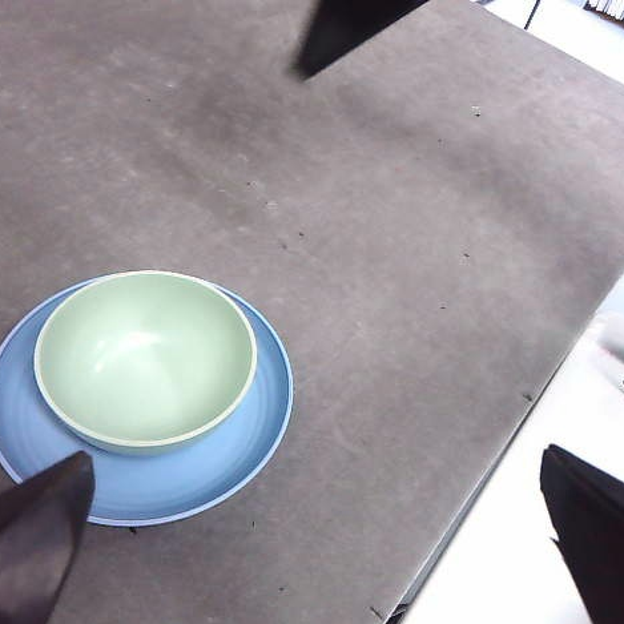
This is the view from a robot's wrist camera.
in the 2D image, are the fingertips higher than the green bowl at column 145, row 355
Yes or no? No
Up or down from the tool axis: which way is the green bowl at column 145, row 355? Down
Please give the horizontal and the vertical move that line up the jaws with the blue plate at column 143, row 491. 114 mm to the left, 166 mm down
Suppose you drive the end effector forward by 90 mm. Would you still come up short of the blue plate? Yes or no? Yes
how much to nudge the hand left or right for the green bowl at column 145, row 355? 132 mm to the left
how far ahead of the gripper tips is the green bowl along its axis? 310 mm
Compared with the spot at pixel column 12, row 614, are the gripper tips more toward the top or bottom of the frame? Top
